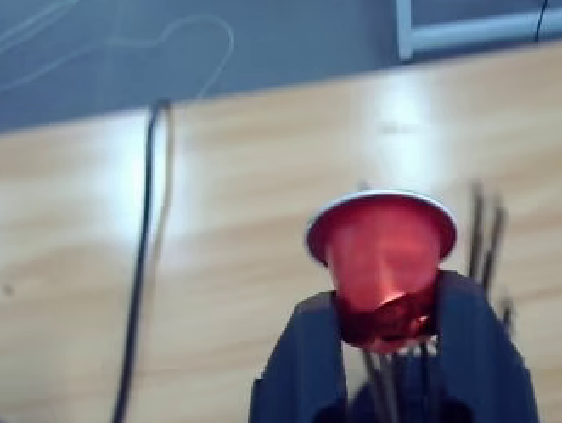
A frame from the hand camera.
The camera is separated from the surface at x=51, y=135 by 56.0 centimetres.
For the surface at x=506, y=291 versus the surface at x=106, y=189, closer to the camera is the surface at x=506, y=291.
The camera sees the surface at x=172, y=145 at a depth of 51.3 centimetres.
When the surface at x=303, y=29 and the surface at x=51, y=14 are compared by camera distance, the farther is the surface at x=51, y=14.
